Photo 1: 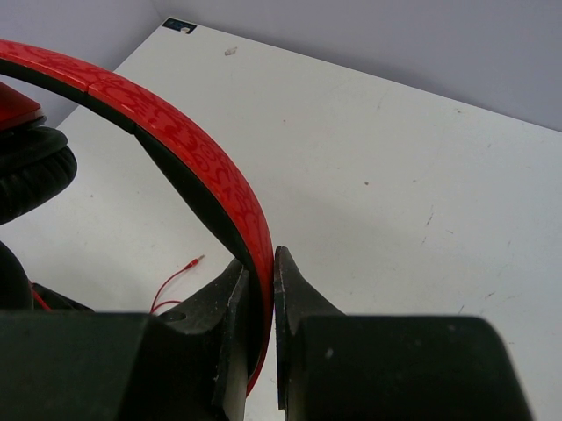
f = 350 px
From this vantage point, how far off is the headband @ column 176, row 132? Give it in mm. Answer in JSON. {"result_mm": 97}
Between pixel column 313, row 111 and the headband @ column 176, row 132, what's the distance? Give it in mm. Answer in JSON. {"result_mm": 590}
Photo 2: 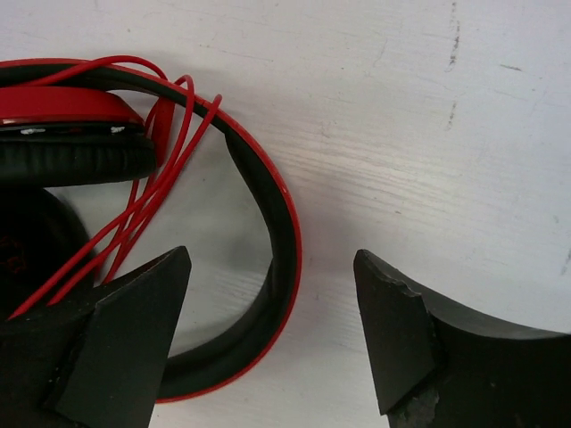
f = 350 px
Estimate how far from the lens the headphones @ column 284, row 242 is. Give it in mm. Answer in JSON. {"result_mm": 186}
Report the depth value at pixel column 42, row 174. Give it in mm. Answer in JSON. {"result_mm": 134}
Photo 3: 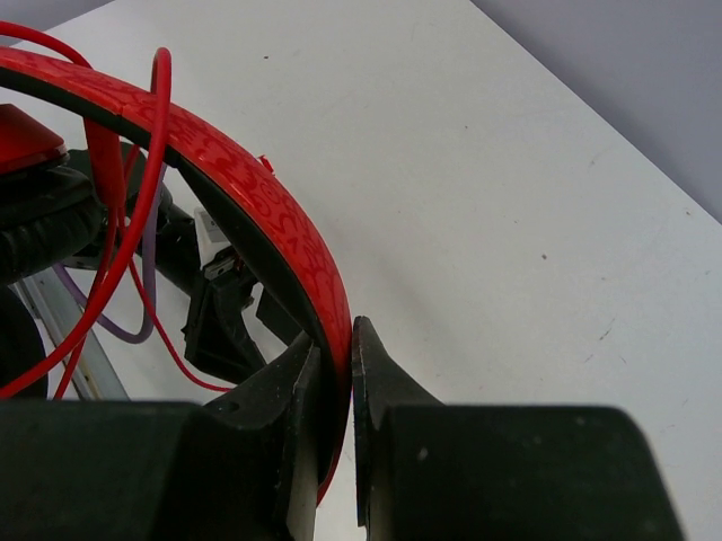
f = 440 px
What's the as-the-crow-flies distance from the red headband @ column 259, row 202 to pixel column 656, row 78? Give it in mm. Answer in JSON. {"result_mm": 617}
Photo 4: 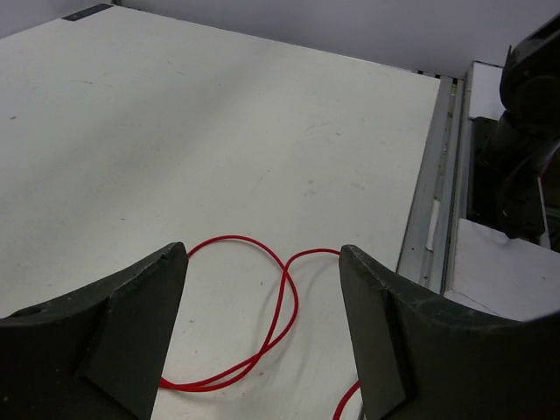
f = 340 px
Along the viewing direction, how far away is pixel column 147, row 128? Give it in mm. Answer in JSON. {"result_mm": 425}
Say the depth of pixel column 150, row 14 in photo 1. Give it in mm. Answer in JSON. {"result_mm": 906}
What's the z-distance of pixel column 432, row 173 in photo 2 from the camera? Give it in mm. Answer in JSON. {"result_mm": 197}
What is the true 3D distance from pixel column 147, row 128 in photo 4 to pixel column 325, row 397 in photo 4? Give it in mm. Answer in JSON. {"result_mm": 357}
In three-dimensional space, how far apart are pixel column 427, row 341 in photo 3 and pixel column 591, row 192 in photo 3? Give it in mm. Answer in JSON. {"result_mm": 300}
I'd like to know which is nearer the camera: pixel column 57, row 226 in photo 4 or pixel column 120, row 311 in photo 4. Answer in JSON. {"result": "pixel column 120, row 311 in photo 4"}
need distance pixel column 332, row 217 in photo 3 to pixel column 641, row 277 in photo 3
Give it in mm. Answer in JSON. {"result_mm": 384}
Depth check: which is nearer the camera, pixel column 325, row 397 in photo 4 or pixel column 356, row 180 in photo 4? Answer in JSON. {"result": "pixel column 325, row 397 in photo 4"}
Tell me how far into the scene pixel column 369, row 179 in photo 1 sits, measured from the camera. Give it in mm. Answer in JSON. {"result_mm": 562}
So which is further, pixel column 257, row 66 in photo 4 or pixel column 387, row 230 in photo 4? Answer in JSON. {"result": "pixel column 257, row 66 in photo 4"}
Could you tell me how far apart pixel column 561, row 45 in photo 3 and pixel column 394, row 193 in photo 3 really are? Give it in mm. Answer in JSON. {"result_mm": 326}
